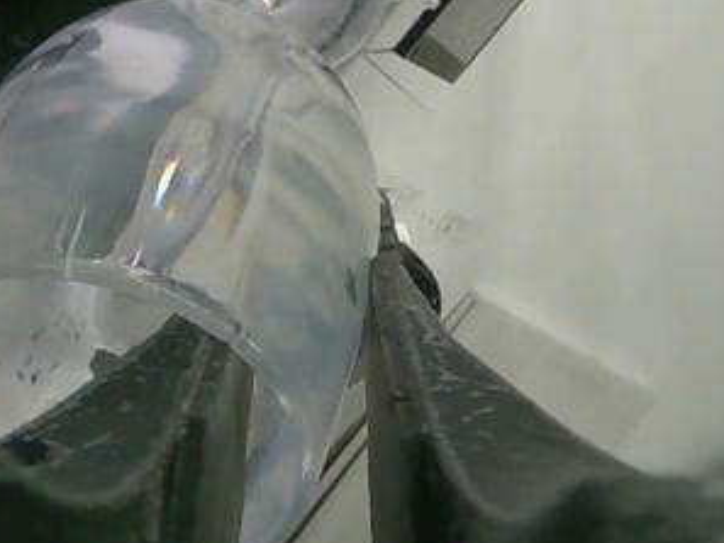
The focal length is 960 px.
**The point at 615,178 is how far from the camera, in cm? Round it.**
145 cm

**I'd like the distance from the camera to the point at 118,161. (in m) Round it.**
0.12 m

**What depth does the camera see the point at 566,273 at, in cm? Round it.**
153 cm

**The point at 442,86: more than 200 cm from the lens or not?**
no

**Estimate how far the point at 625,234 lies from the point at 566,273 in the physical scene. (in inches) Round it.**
5 in

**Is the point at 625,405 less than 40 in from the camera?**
no

